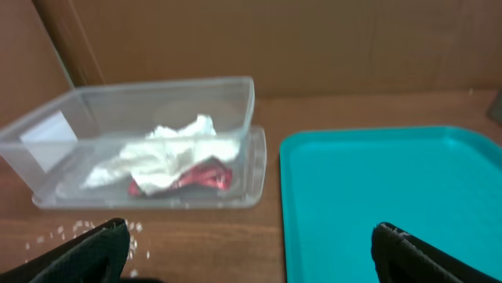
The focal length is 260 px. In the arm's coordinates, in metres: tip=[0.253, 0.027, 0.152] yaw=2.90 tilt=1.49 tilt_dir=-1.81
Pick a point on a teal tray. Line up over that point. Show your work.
Teal tray: at (410, 177)
Going straight down, the gripper lands: below the image
Gap right in the image ≈ 0.201 m
Gap up in the image ≈ 0.200 m
Image right, in the arm's axes = (cos(yaw), sin(yaw)) = (cos(2.90), sin(2.90)) = (-0.971, 0.239)
Image up, in the arm's axes = (-sin(yaw), cos(yaw)) = (-0.239, -0.971)
Move = gap right × image right + gap up × image up = 0.201 × (-0.971, 0.239) + 0.200 × (-0.239, -0.971) = (-0.243, -0.146) m
Target = tip + move = (0.253, 0.027) + (-0.243, -0.146) = (0.010, -0.119) m
Distance to move = √((-0.243)² + (-0.146)²) = 0.283 m
Already lined up (within 0.02 m)? 0.283 ≥ 0.02, so no
